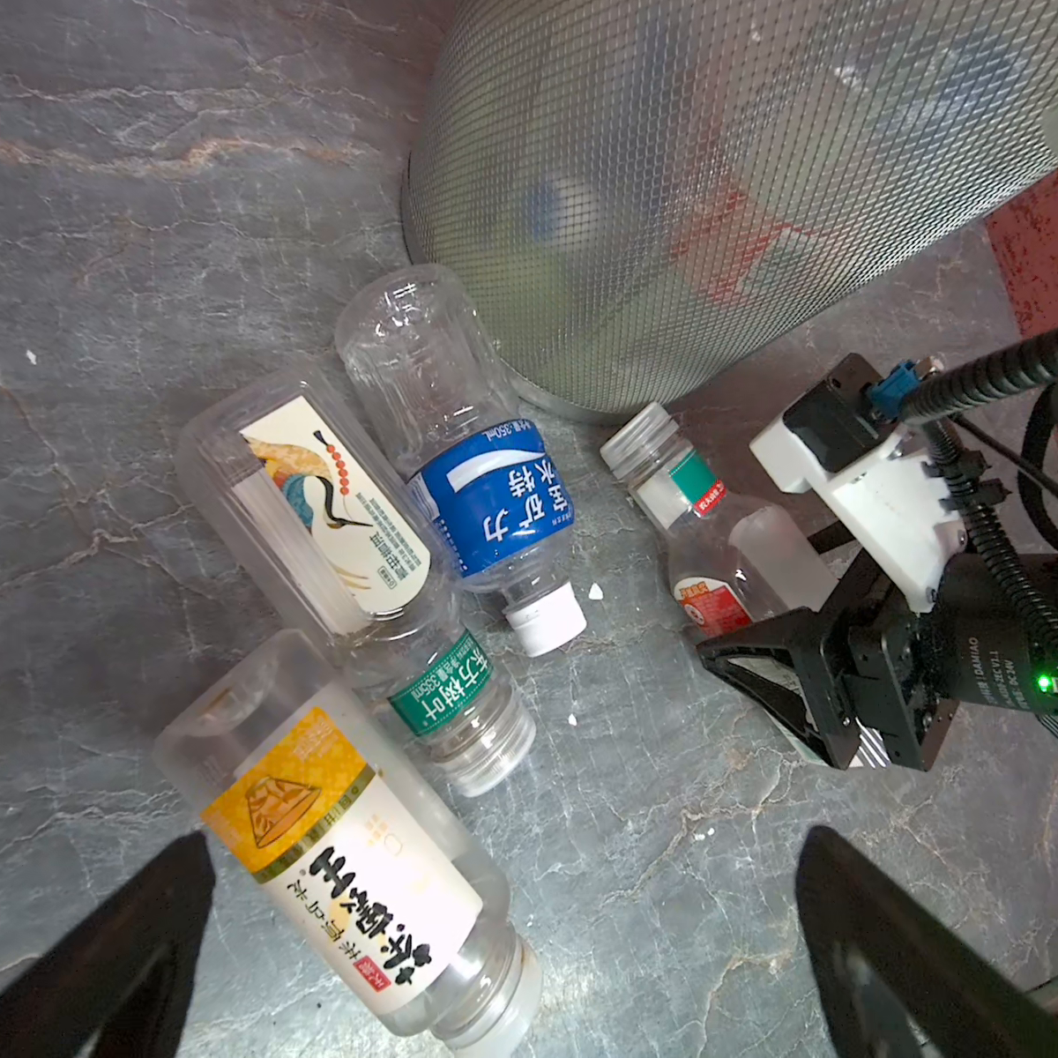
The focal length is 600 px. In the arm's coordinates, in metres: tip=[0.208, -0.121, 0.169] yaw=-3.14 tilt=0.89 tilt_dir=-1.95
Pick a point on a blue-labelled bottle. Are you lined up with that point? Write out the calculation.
Blue-labelled bottle: pixel (466, 450)
Where the gripper would land if it went straight down: (353, 812)
Error right in the picture ~ 0.035 m
Error up in the picture ~ 0.123 m
Picture right, in the arm's axes = (cos(yaw), sin(yaw)) = (cos(-3.14), sin(-3.14)) = (-1.000, -0.002)
Picture up, in the arm's axes = (-sin(yaw), cos(yaw)) = (0.002, -1.000)
Move = error right * picture right + error up * picture up = 0.035 * (-1.000, -0.002) + 0.123 * (0.002, -1.000) = (-0.035, -0.123) m
Goal = tip + move = (0.208, -0.121) + (-0.035, -0.123) = (0.173, -0.244) m
Distance to move = sqrt((-0.035)**2 + (-0.123)**2) = 0.128 m
Lined up (within 0.02 m)? 0.128 >= 0.02, so no
